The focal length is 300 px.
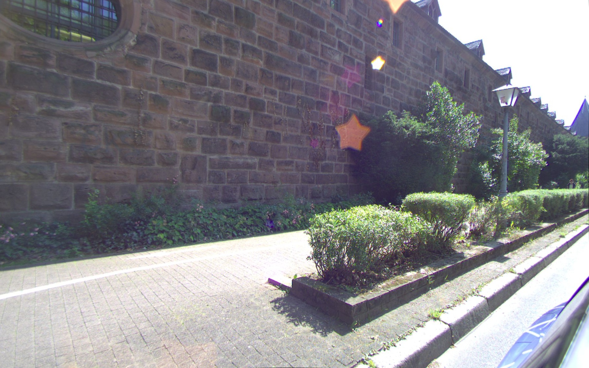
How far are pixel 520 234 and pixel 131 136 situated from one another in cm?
834

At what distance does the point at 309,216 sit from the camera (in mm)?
7898

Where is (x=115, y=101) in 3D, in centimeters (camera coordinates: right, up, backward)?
(-357, 156, -621)

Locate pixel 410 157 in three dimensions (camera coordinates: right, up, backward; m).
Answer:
(4.48, 0.82, -11.36)

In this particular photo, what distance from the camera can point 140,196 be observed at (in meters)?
6.18

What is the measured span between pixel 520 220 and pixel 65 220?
33.3 ft

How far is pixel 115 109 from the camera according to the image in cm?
621

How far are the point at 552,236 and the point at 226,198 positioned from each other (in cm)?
790

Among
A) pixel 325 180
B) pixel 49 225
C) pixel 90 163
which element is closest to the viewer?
pixel 49 225

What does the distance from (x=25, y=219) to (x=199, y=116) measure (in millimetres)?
3841

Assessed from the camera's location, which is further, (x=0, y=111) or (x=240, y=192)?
(x=240, y=192)

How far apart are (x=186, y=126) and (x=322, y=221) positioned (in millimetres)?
4138

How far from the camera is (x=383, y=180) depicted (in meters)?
10.9

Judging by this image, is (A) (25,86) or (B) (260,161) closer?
(A) (25,86)

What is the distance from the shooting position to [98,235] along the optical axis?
5048mm

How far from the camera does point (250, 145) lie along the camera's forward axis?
8.35 meters

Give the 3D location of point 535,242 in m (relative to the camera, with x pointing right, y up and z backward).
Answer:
(5.21, -1.26, -6.47)

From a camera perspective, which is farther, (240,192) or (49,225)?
(240,192)

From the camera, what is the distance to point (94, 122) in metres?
5.98

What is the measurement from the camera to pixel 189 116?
7236 mm

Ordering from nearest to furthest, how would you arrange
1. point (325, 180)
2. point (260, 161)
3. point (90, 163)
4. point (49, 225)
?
point (49, 225) → point (90, 163) → point (260, 161) → point (325, 180)

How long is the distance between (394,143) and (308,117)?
12.5 feet

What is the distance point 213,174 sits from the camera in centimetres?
771
